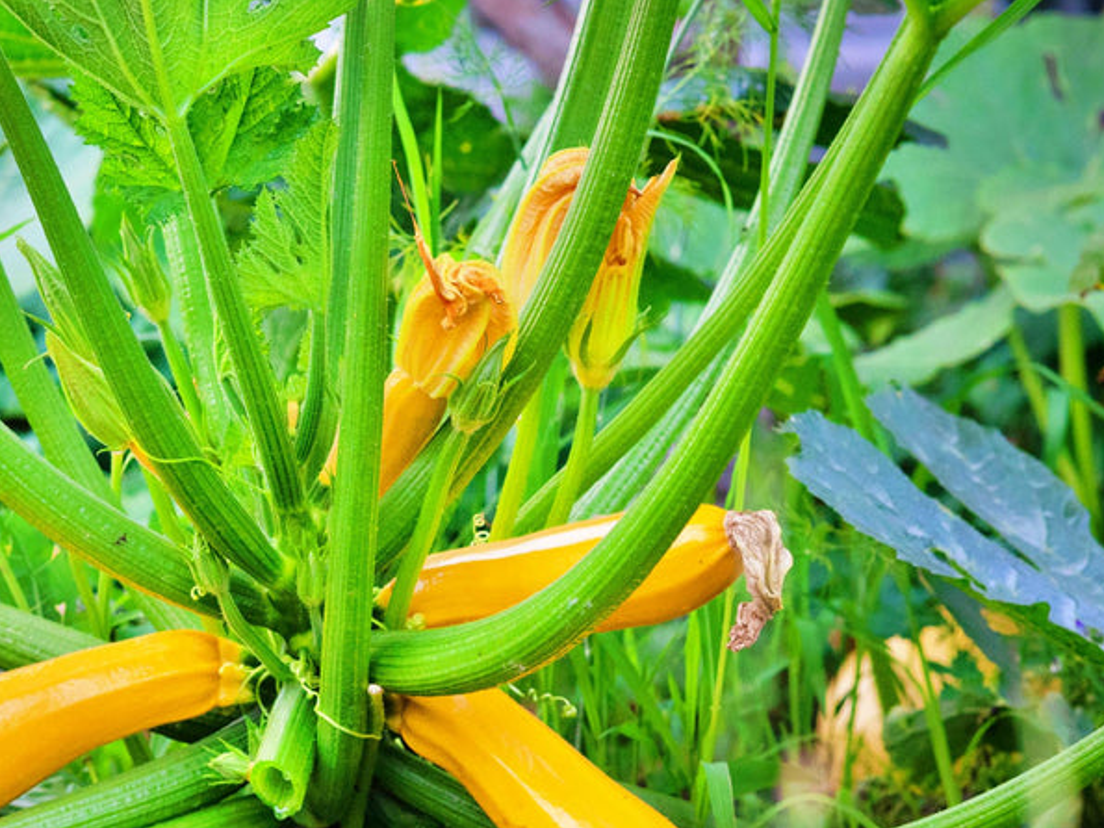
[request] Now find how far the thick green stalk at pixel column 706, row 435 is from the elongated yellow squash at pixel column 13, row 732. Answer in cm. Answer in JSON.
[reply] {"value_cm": 29.3}
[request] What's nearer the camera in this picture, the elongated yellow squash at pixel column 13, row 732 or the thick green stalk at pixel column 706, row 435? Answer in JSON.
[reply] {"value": "thick green stalk"}
